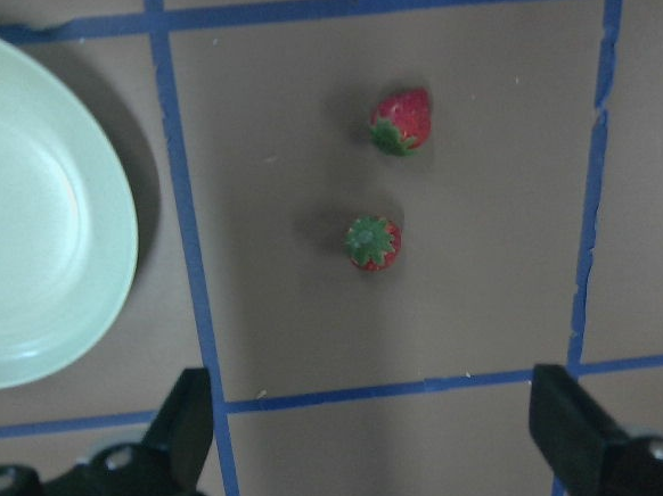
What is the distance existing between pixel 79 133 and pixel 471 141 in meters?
0.206

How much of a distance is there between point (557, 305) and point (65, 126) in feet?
0.992

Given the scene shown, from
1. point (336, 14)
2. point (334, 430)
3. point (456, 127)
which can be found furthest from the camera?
point (334, 430)

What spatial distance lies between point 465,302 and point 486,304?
0.014m

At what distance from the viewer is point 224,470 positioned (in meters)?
0.367

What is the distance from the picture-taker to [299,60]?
0.907ft

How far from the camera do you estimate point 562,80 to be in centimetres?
28.9

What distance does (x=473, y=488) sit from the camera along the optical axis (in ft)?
1.279

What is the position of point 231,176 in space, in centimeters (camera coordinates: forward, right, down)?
(29.5, -5.5, -3.9)

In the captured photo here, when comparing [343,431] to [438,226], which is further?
[343,431]

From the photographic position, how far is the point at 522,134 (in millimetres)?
298

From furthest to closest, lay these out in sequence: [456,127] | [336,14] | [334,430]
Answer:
[334,430] > [456,127] > [336,14]

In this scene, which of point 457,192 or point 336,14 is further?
point 457,192

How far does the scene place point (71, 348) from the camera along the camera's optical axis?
11.81 inches

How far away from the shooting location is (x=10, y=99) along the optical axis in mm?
263

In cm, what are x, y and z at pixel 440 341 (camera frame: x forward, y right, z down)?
(34.3, 7.0, 6.0)

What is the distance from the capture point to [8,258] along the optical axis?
11.58 inches

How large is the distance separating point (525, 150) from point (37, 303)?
0.954 ft

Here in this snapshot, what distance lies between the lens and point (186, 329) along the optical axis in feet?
1.070

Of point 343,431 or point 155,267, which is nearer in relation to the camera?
point 155,267

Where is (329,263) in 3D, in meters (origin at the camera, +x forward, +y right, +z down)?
(0.318, -0.001, 0.009)

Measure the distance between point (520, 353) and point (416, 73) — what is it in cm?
19.2

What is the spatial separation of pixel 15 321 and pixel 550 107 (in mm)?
326
